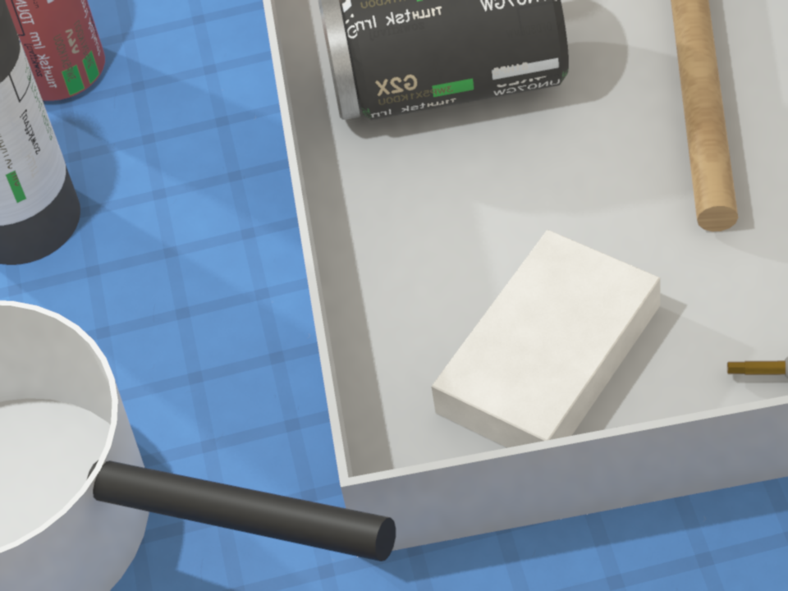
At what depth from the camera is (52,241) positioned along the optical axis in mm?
1198

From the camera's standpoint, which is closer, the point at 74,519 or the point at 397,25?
the point at 74,519

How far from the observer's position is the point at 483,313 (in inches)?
44.76

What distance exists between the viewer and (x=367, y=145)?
122.8cm

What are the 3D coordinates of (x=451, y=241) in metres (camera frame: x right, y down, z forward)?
(0.036, -0.033, 1.173)

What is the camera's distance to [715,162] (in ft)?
3.792

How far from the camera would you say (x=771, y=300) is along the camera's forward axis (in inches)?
44.12

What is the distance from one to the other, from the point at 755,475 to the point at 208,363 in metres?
0.332

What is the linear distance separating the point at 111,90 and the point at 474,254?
0.968 feet

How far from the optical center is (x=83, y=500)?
0.982 meters

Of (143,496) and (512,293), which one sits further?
(512,293)

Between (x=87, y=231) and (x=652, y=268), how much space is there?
1.188ft

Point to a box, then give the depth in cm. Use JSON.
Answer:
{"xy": [547, 344], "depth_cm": 108.3}

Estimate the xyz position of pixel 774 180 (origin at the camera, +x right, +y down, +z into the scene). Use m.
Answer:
(0.237, -0.072, 1.176)

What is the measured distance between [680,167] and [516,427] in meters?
0.236

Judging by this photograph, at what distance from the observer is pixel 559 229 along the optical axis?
1170mm

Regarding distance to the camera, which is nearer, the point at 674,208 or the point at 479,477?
the point at 479,477

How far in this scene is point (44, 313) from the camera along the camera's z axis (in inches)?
41.50
